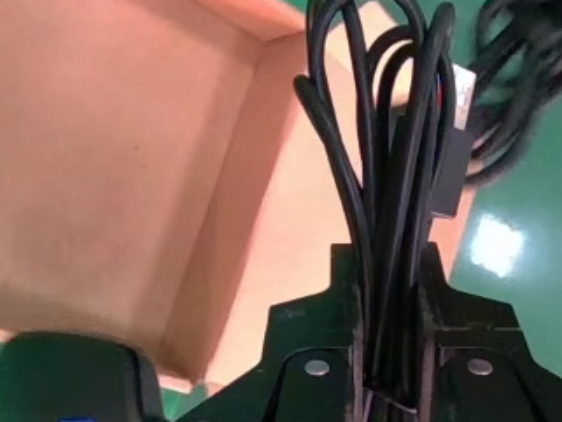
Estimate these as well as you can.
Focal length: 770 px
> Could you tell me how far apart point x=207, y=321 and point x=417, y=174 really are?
Around 33.5 centimeters, point to point.
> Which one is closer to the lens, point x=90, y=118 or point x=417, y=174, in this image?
Point x=417, y=174 is nearer the lens.
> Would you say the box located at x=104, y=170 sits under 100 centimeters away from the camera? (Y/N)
Y
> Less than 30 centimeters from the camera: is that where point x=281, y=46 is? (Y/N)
N
